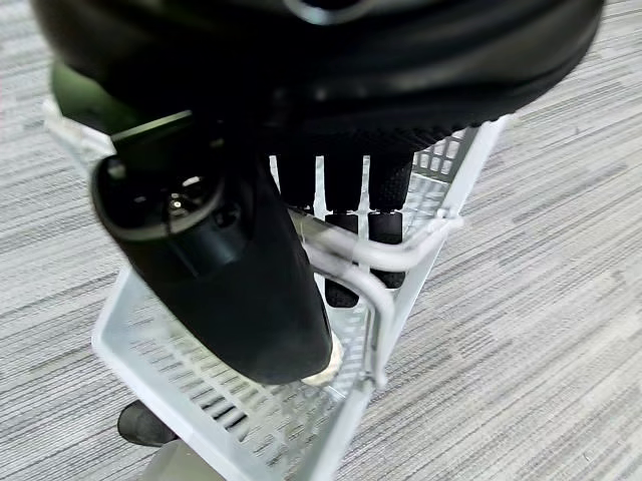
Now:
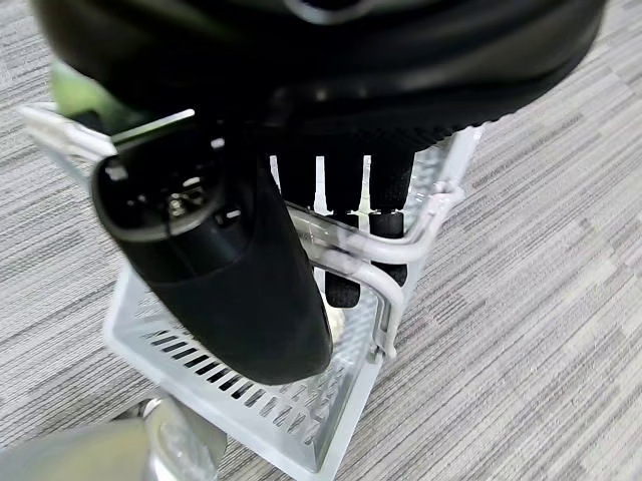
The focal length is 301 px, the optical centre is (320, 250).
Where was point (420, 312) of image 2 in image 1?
[446, 342]
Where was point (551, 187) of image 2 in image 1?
[588, 233]
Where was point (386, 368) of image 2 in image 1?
[405, 395]
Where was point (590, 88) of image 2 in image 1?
[635, 139]
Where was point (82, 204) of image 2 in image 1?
hidden
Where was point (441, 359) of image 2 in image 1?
[462, 394]
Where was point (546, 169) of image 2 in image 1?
[585, 214]
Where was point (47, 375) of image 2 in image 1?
[56, 352]
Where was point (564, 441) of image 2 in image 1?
out of view
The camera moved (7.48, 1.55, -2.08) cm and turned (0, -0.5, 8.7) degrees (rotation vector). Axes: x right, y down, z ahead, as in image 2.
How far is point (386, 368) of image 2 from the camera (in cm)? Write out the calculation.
Same point in image 1: (405, 395)
Lens distortion: small
Corrected for the turn = (405, 395) rotated by (0, 0.5, -8.7) degrees = (429, 381)
Shift in x = 429 − 386 = 43 px
Pixels from centre = 429 − 320 = 109 px
Depth = (focal length × move right − pixels from centre × move ahead) ÷ shift = (301 × 7.48 − 109 × (-2.08)) ÷ 43 = (2251.48 − (-226.72)) ÷ 43 = 2478.2 ÷ 43 = 57.6 cm
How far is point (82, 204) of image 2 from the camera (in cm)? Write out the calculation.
Same point in image 1: hidden, so can't triangulate
Estimated depth ≈ 63.8 cm
